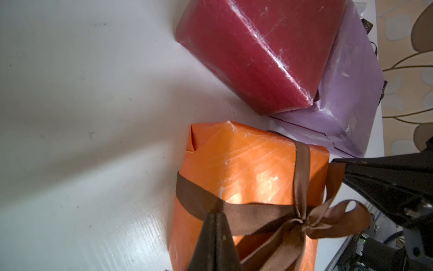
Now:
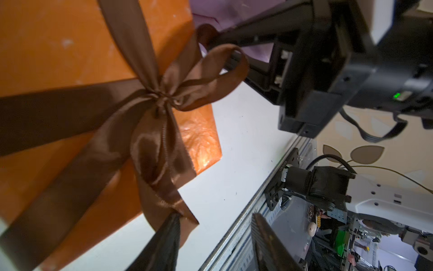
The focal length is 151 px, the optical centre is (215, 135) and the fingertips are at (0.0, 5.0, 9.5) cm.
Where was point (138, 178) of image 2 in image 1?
out of view
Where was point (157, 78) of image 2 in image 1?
[306, 210]
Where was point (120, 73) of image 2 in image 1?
[287, 200]
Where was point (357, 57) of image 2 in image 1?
out of view
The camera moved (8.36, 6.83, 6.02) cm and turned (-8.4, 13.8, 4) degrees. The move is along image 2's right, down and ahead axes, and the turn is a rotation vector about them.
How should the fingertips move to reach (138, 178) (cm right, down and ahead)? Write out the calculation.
In image 1: out of view, so can't triangulate
Estimated depth ≈ 9.3 cm
Right of the camera ≈ -4.8 cm
Down from the camera ≈ 2.5 cm
Offset = (right, down, depth) − fingertips = (-4.8, 2.5, 9.3) − (0.0, 5.0, 9.5) = (-4.8, -2.5, -0.2) cm
Would closing now pinch that exact spot? no
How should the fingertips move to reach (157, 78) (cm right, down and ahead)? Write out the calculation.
In image 1: (306, 210)
Lens distortion: small
Corrected for the turn = (306, 210) rotated by (8.4, -13.8, -4) degrees = (262, 174)
Shift in x = 262 − 157 = 105 px
Pixels from centre = 262 − 215 = 47 px
Depth = (focal length × move right − pixels from centre × move ahead) ÷ shift = (151 × 8.36 − 47 × 6.02) ÷ 105 = (1262.36 − 282.94) ÷ 105 = 979.42 ÷ 105 = 9.3 cm
Right of the camera ≈ -3.6 cm
Down from the camera ≈ -3.3 cm
Offset = (right, down, depth) − fingertips = (-3.6, -3.3, 9.3) − (0.0, 5.0, 9.5) = (-3.6, -8.3, -0.2) cm
Would closing now pinch that exact spot? no
